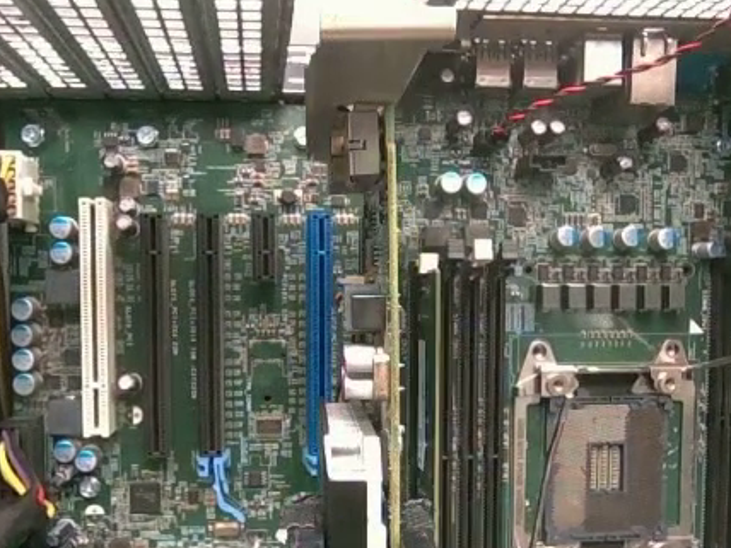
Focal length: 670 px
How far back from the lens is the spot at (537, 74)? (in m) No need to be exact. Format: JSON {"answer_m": 0.26}
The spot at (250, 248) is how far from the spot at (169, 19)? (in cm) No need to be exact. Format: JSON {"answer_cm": 10}
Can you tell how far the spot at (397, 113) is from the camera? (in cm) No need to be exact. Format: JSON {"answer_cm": 26}
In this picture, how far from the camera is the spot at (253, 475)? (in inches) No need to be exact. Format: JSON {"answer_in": 10}
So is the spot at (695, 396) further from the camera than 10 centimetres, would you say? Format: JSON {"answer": true}
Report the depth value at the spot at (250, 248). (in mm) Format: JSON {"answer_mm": 254}
